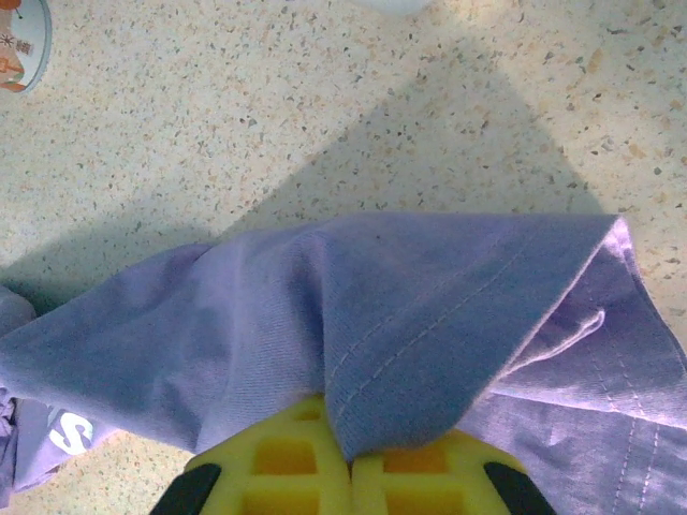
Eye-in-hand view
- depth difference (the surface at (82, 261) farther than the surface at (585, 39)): 140 mm
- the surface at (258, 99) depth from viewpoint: 208 mm
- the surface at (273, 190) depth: 204 mm
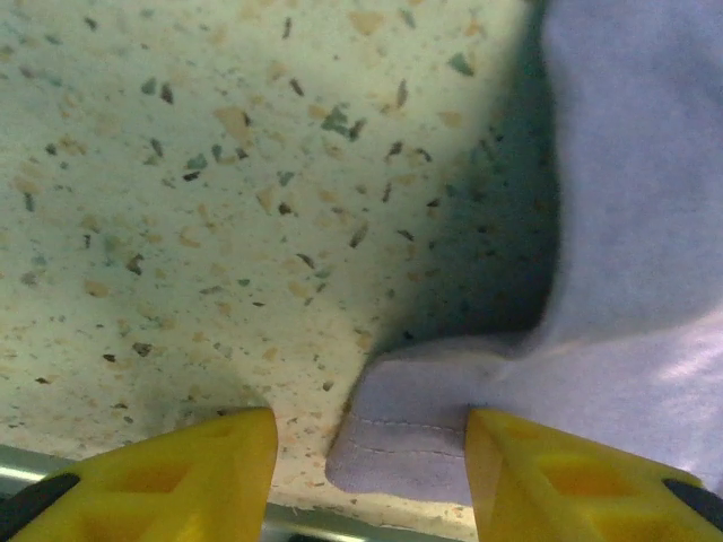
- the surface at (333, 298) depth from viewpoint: 76 mm
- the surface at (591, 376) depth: 87 mm
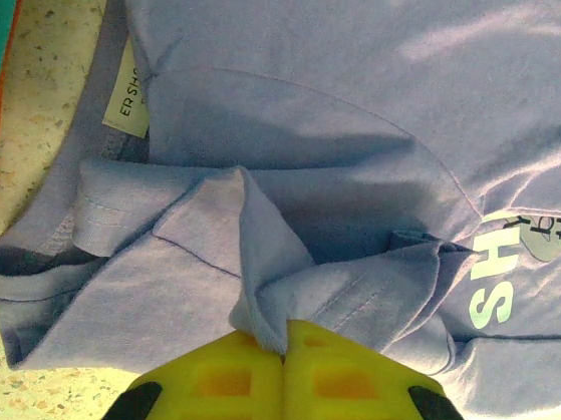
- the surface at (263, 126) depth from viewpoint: 162 mm
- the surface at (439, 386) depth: 64 mm
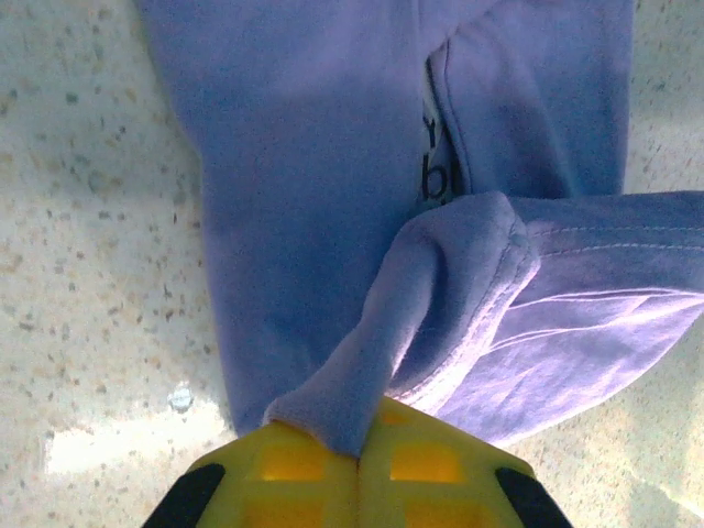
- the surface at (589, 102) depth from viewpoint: 203 mm
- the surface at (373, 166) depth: 154 mm
